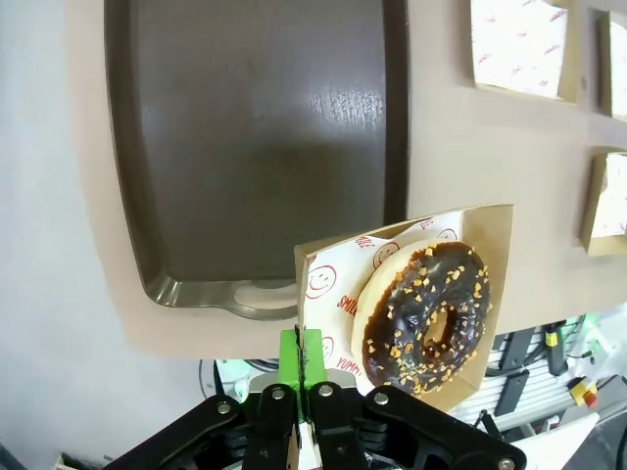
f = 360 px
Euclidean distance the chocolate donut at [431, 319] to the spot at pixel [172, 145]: 0.290 m
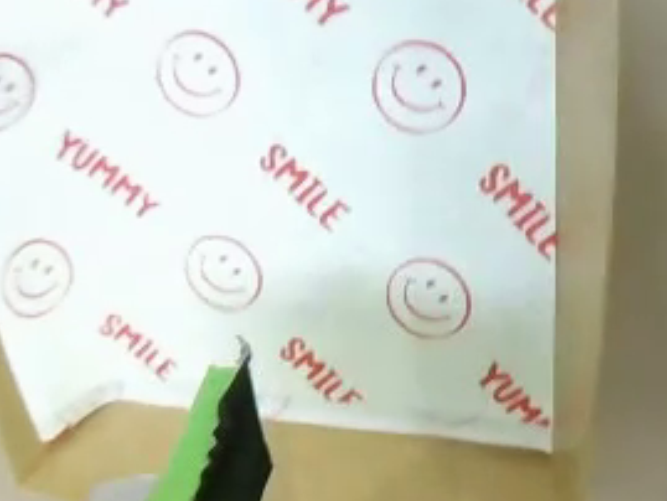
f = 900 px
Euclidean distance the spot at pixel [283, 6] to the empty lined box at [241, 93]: 0.021 m
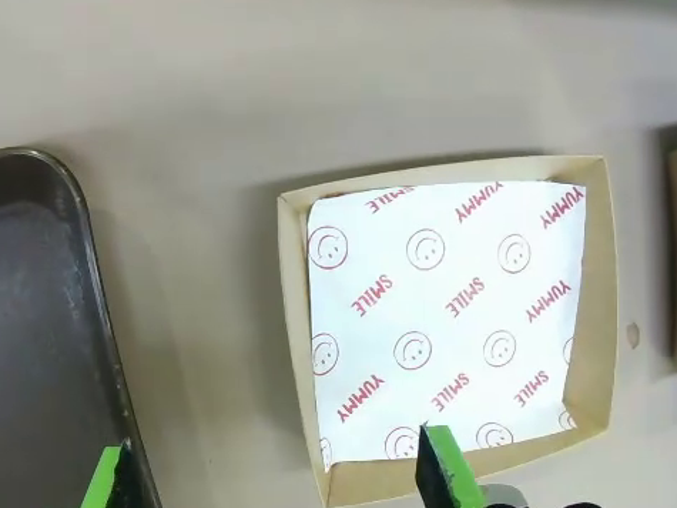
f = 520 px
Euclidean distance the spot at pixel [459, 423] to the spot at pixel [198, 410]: 0.122 m
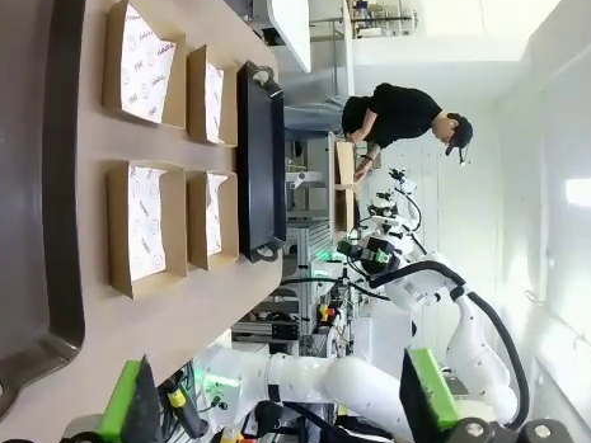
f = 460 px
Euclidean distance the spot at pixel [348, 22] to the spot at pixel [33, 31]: 3.715 m
